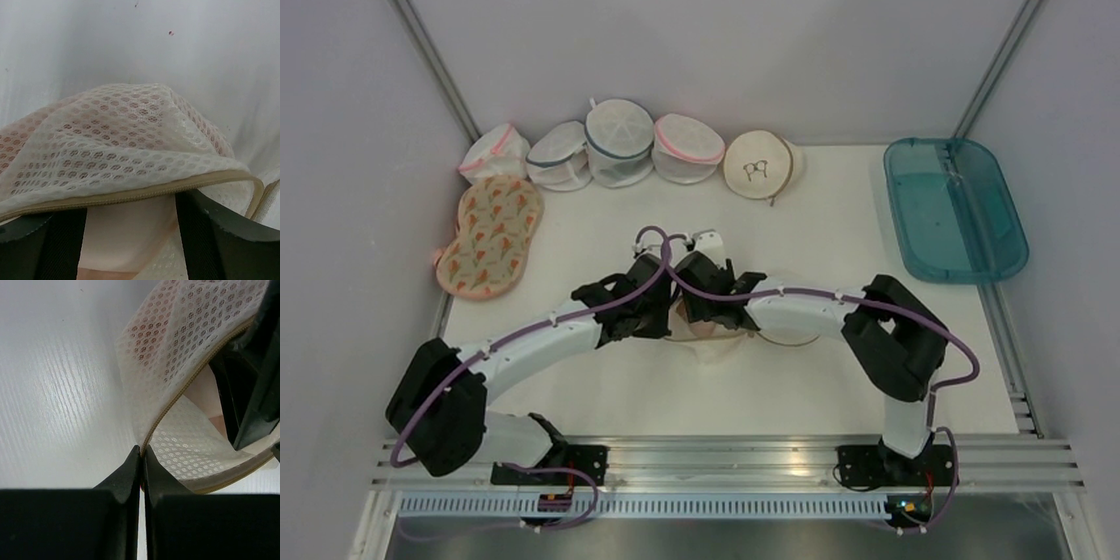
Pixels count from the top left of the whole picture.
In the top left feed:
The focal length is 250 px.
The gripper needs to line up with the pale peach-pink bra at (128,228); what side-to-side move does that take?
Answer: 0.1 centimeters left
